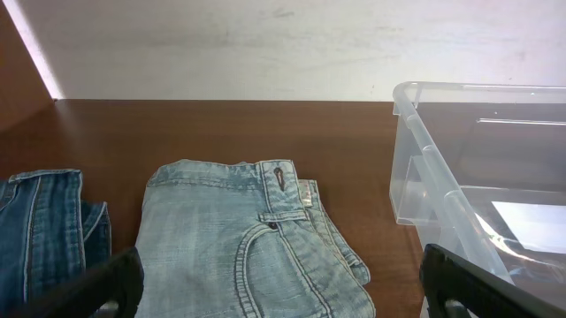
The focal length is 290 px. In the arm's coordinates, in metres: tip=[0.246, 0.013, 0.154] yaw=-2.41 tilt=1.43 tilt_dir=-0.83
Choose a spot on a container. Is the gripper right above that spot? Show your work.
Container: at (478, 185)
Going straight down, the gripper lands: below the image
Error right in the image ≈ 0.248 m
Error up in the image ≈ 0.225 m
Image right, in the arm's axes = (cos(yaw), sin(yaw)) = (cos(-2.41), sin(-2.41)) = (-0.744, -0.668)
Image up, in the arm's axes = (-sin(yaw), cos(yaw)) = (0.668, -0.744)
Move = error right × image right + error up × image up = 0.248 × (-0.744, -0.668) + 0.225 × (0.668, -0.744) = (-0.034, -0.333) m
New position = tip + move = (0.246, 0.013) + (-0.034, -0.333) = (0.212, -0.320) m
Distance to move = √((-0.034)² + (-0.333)²) = 0.335 m
Lined up (within 0.02 m)? 0.335 ≥ 0.02, so no
